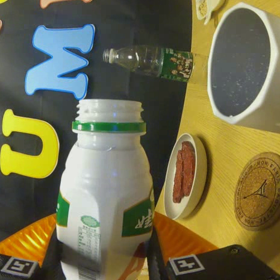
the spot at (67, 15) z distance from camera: 25.6 inches
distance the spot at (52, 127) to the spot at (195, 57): 25.0 inches
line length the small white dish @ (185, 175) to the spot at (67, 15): 33.3 inches
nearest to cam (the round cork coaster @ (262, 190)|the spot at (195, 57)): the round cork coaster @ (262, 190)
